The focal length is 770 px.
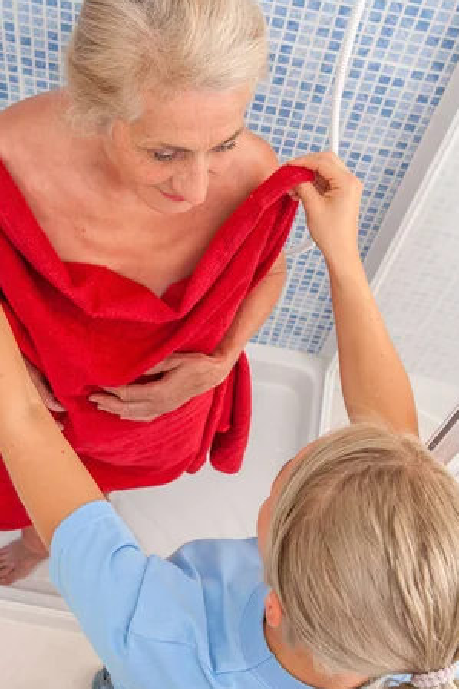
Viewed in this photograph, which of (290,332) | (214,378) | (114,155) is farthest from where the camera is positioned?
(290,332)

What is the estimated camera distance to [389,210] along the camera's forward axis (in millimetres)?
1556

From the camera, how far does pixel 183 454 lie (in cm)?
140

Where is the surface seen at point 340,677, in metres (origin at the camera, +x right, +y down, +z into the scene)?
(0.11, 0.35, 0.80)

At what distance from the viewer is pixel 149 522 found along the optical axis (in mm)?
1687

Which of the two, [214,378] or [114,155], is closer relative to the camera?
[114,155]

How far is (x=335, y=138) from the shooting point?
1.21m

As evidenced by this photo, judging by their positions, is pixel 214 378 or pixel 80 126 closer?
pixel 80 126

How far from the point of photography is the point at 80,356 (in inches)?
44.1

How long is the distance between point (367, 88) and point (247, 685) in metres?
0.97

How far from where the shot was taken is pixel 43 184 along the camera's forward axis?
1047mm

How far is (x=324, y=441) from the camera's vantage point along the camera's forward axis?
0.75 metres

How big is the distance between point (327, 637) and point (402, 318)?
1079 millimetres

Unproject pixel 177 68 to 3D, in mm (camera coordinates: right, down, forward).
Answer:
(-53, -277, 785)

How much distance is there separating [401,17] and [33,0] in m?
0.58

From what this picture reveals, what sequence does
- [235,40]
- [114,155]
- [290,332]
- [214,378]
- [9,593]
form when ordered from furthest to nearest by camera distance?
[290,332] → [9,593] → [214,378] → [114,155] → [235,40]

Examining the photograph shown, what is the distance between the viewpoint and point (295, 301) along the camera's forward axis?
1.82m

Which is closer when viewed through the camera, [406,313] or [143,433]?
[143,433]

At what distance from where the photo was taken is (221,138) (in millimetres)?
862

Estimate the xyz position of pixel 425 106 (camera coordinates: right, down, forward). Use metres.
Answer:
(0.34, -0.41, 1.36)

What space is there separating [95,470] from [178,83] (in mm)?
778

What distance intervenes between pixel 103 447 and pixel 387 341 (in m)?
0.52

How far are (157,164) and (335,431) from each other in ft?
1.24
